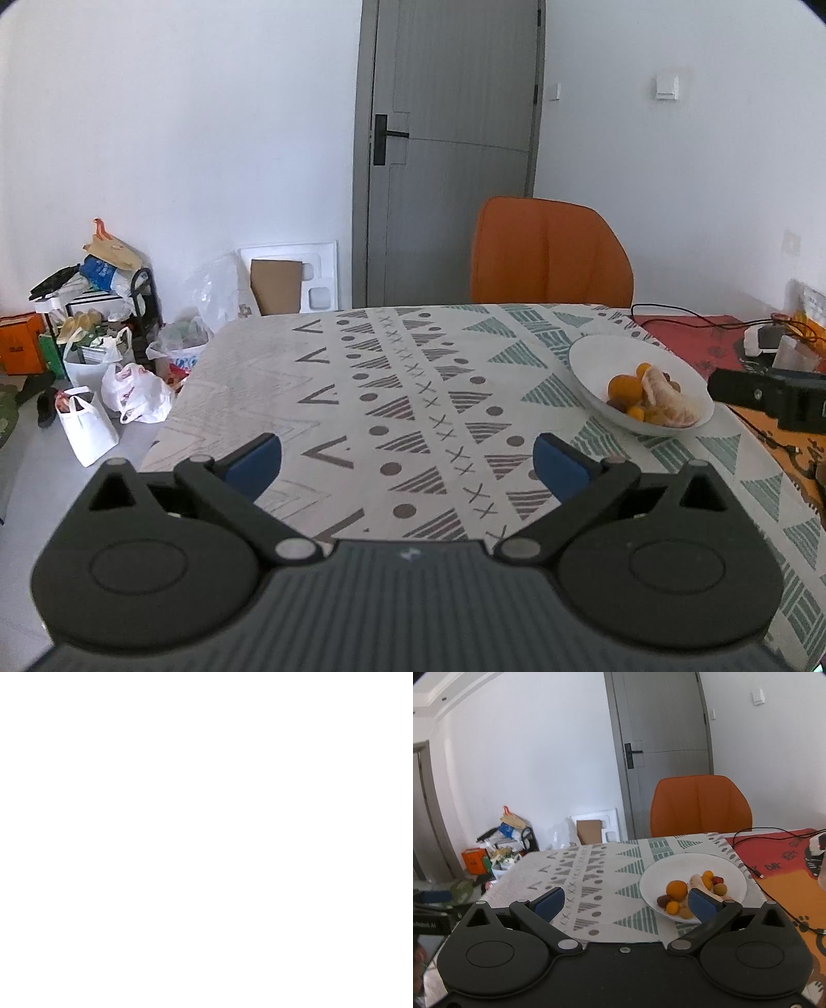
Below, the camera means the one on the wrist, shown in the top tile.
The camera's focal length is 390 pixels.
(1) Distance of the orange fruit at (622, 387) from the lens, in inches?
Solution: 15.3 in
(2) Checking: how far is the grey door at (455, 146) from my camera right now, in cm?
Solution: 158.9 cm
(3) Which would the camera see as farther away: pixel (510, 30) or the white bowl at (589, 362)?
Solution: pixel (510, 30)
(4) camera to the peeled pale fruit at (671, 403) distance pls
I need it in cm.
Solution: 36.0 cm
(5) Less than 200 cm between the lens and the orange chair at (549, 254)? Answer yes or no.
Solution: yes
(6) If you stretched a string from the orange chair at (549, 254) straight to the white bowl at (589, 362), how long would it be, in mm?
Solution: 541 mm
